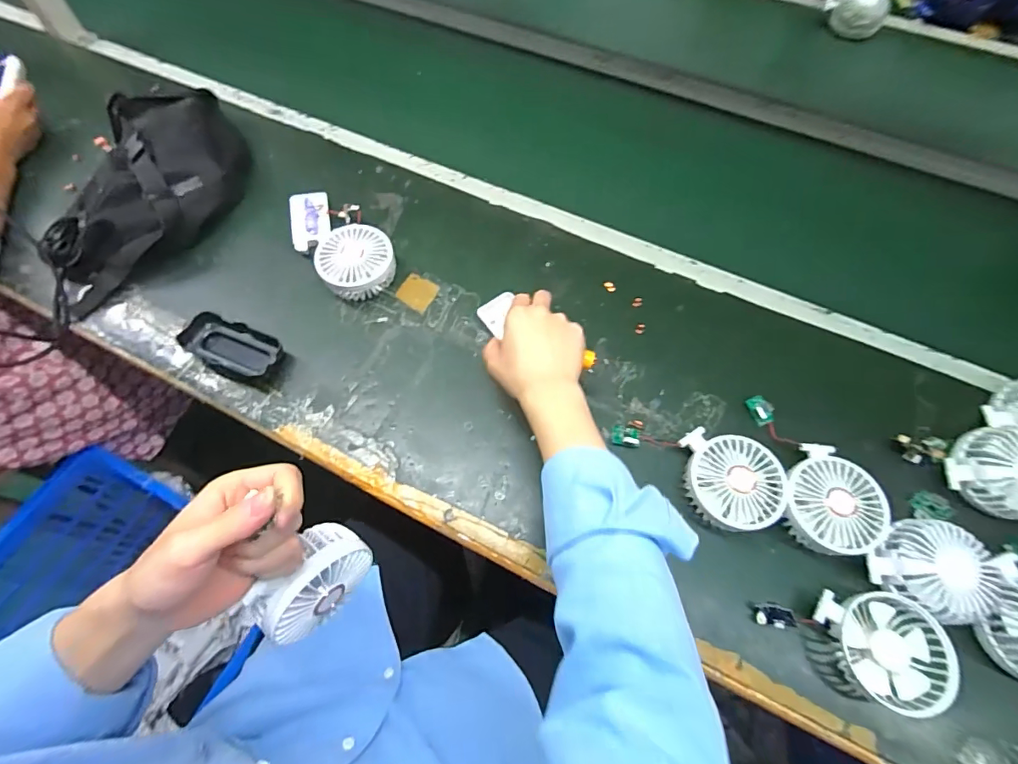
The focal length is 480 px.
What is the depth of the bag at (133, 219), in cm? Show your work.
Opposite edges: (42, 254), (233, 124)
Actual size ≈ 29.5 cm
Apparent size = sqrt((233 - 42)^2 + (254 - 124)^2) = 231 px
Depth = focal length * actual size / apparent size = 480 * 29.5 / 231 = 61.3 cm
